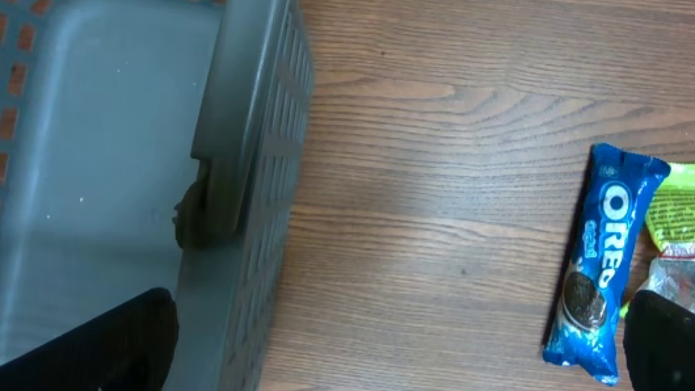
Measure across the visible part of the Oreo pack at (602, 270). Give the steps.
Actual span: about 18.7 cm
Endpoints: (580, 363), (632, 153)
Span in the image = sqrt((632 - 580)^2 + (363 - 153)^2) = 216 px
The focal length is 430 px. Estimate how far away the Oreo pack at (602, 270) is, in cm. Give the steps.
Distance from the camera = focal length * actual span / span in the image = 430 * 18.7 / 216 = 37.2 cm
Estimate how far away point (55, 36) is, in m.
0.372
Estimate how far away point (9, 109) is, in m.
0.350
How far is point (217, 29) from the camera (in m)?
0.386
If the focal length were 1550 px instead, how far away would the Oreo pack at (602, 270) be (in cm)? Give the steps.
Distance from the camera = focal length * actual span / span in the image = 1550 * 18.7 / 216 = 134.2 cm
